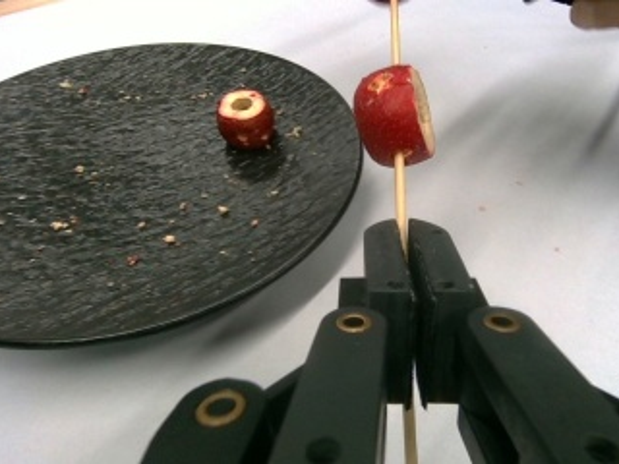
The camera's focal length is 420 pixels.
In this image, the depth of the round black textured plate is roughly 20.6 cm.
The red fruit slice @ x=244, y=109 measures 2.8 cm across.
